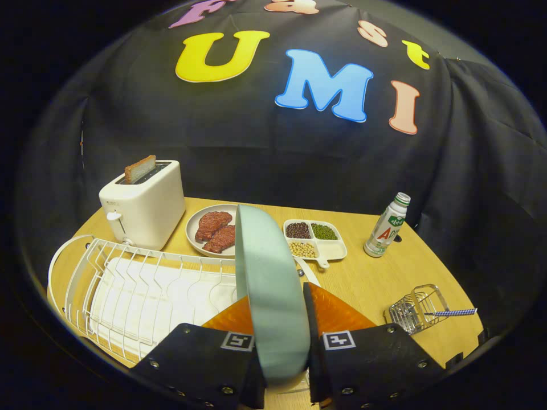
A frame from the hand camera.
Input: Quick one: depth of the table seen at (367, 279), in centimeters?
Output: about 35.6 centimeters
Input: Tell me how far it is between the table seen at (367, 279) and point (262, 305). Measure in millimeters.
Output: about 385 millimeters
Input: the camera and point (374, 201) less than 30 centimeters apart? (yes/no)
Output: no
